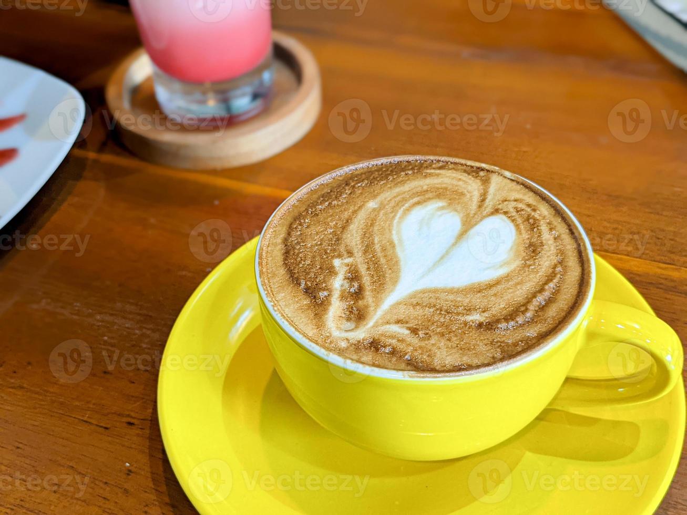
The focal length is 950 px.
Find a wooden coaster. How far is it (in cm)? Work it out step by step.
Location: (216, 140)
Endpoints: (118, 125), (319, 103)
Span in the image = √((319 - 118)² + (125 - 103)²) = 202 px
True span ≈ 9.2 cm
Depth = focal length · true span / span in the image = 950 · 9.2 / 202 = 43.3 cm
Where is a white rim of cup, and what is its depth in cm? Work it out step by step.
Location: (430, 374)
Endpoints: (259, 286), (592, 295)
Span in the image = √((592 - 259)² + (295 - 286)²) = 333 px
True span ≈ 9.2 cm
Depth = focal length · true span / span in the image = 950 · 9.2 / 333 = 26.2 cm
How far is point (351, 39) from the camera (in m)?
0.506
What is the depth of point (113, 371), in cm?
33.3
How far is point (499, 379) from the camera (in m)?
0.260
